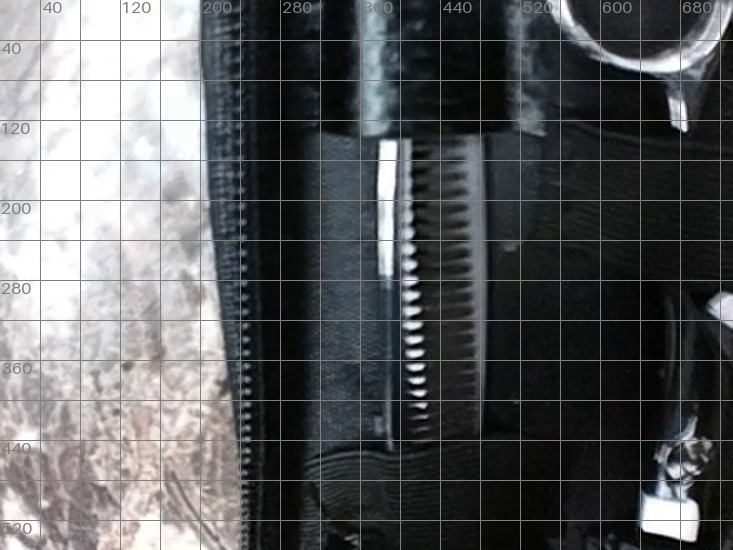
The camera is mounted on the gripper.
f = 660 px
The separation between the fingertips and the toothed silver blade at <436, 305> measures forty-three millimetres.
